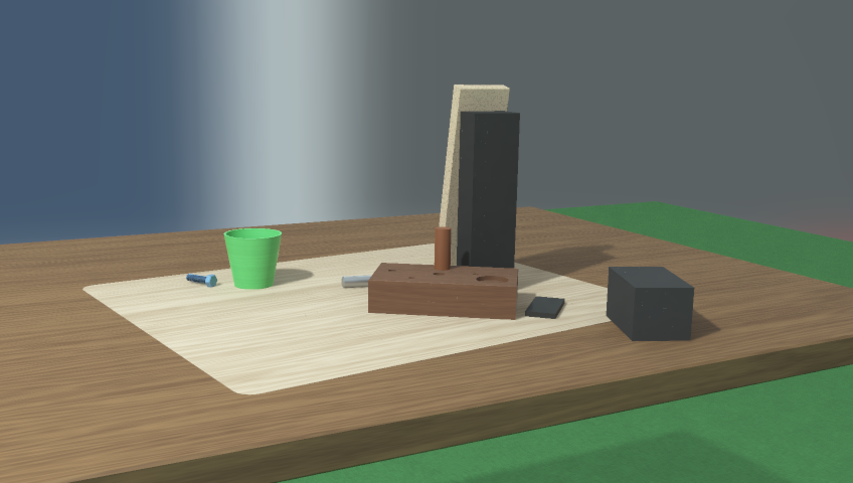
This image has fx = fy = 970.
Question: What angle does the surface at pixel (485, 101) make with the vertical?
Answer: About 11°

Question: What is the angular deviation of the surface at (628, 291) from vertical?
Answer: About 1°

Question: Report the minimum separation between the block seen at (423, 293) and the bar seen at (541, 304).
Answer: About 0.9 centimetres

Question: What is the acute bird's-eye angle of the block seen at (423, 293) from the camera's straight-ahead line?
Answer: About 84°

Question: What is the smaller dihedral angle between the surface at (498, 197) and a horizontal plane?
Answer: About 90°

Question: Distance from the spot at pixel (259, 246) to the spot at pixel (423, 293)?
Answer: About 19.2 centimetres

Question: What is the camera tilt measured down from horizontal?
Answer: About 11°

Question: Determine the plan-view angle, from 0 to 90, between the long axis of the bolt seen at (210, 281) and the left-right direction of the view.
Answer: About 28°

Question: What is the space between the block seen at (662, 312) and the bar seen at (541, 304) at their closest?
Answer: About 4.5 centimetres

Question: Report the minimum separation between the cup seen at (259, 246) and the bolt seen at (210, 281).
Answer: About 1.6 centimetres

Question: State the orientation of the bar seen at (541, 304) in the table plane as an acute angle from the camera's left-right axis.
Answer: About 74°

